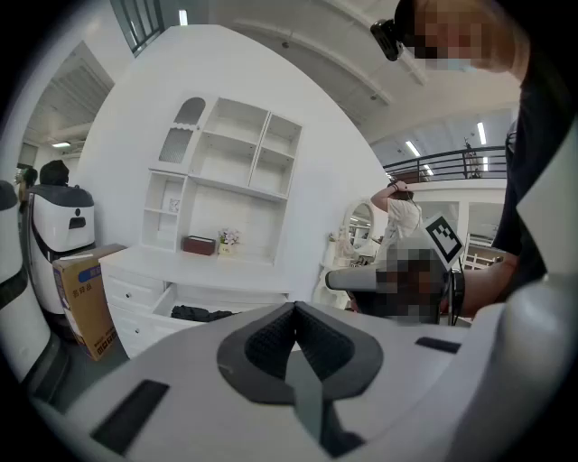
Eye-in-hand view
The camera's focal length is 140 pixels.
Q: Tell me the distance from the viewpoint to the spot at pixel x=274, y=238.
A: Estimated at 1103 millimeters.
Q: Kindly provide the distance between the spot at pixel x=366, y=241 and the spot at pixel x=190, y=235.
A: They're about 1917 millimeters apart.
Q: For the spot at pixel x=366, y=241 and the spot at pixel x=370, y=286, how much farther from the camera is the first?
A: Close to 1505 millimeters.
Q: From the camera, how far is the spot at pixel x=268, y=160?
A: Somewhere near 1049 millimeters.
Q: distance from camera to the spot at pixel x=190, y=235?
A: Roughly 953 millimeters.
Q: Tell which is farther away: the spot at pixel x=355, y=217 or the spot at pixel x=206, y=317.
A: That's the spot at pixel x=355, y=217.
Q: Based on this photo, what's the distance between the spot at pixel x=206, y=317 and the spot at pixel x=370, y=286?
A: They're about 543 millimeters apart.
